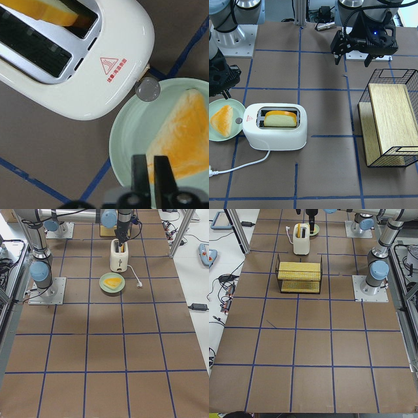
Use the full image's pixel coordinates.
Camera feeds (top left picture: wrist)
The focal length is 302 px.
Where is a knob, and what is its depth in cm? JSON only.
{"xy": [147, 90], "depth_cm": 28.5}
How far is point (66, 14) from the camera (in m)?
0.25
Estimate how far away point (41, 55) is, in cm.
29.3
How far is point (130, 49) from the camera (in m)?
0.26
